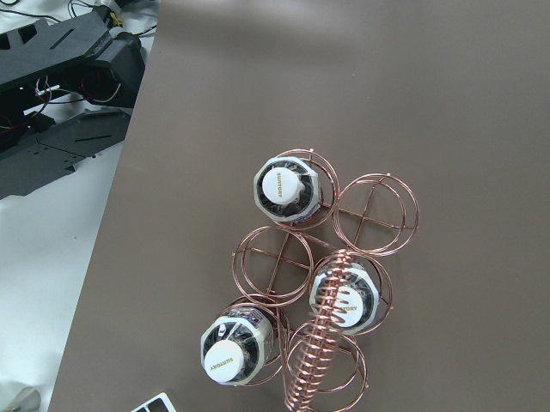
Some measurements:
**Question:** Give me the direct distance from the coiled handle at pixel (321, 344) to point (385, 28). Give it in centimetres.
**Answer:** 44.9 centimetres.

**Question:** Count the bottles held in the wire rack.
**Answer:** Three bottles.

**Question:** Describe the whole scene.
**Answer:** A copper-coloured wire rack with round holders stands on a plain brown surface, holding several small bottles with white caps. Black equipment with thin wires is visible at the upper left, beyond the edge of the brown surface. Part of a white object with a dark area shows at the bottom edge.

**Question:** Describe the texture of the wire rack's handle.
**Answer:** It is ridged, with wire wound in a tight spiral along its length.

